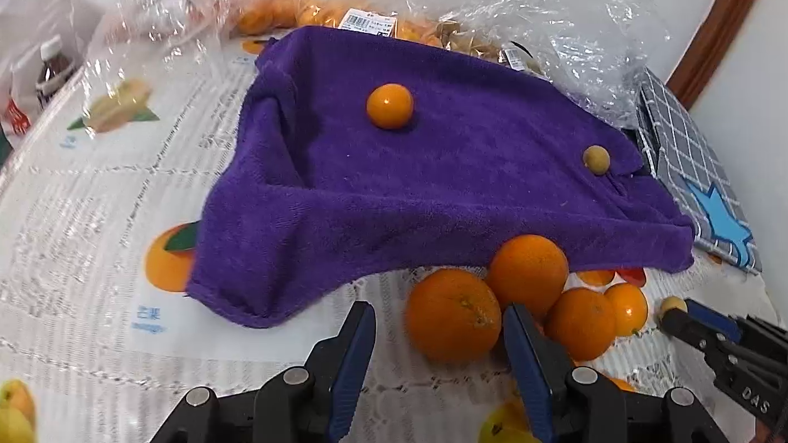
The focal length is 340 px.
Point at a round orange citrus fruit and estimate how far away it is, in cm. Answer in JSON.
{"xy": [452, 313], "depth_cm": 12.9}
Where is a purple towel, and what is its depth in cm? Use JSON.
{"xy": [323, 200], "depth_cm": 13.2}
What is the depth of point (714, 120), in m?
0.528
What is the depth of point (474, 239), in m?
0.170
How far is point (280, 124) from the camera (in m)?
0.165
